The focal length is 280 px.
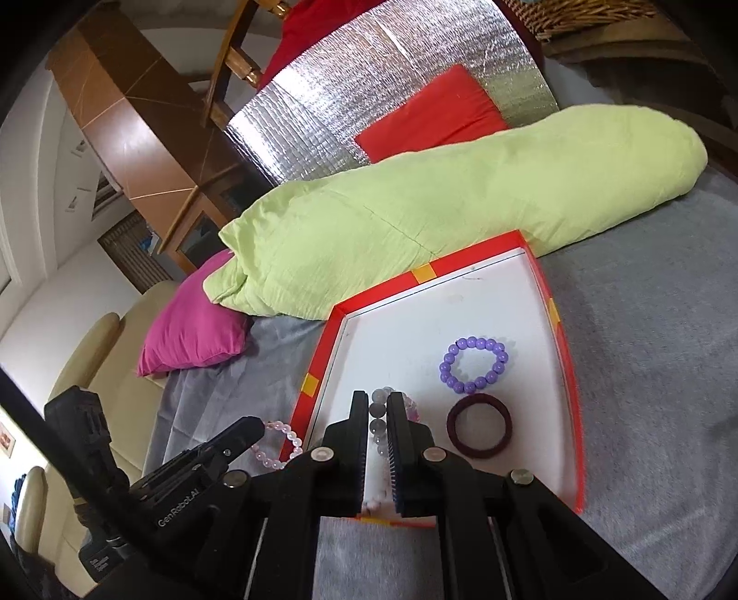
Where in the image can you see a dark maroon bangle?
(480, 432)

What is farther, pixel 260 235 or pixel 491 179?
pixel 260 235

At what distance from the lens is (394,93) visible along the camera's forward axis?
621mm

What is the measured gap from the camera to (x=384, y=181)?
325mm

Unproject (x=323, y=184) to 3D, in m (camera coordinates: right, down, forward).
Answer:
(-0.103, -0.288, 0.522)

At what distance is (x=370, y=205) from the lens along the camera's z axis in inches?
12.82

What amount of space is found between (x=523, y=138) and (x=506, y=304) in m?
0.220

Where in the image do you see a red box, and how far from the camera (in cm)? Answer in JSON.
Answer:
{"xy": [466, 259], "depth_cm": 29.7}

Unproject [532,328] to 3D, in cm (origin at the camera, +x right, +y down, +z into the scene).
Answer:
(13.0, 0.3, 20.8)

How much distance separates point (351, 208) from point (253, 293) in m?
0.236

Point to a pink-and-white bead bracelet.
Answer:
(297,443)

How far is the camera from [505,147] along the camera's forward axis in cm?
25.9

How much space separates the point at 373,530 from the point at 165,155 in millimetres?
1131

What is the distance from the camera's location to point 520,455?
0.493ft

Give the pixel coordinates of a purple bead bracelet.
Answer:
(475, 365)

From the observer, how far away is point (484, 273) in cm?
28.6

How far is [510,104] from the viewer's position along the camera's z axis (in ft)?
1.750

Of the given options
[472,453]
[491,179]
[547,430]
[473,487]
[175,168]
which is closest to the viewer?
[473,487]

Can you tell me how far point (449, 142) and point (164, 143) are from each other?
0.926 meters

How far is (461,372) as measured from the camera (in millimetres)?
224

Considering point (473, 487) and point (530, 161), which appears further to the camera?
point (530, 161)
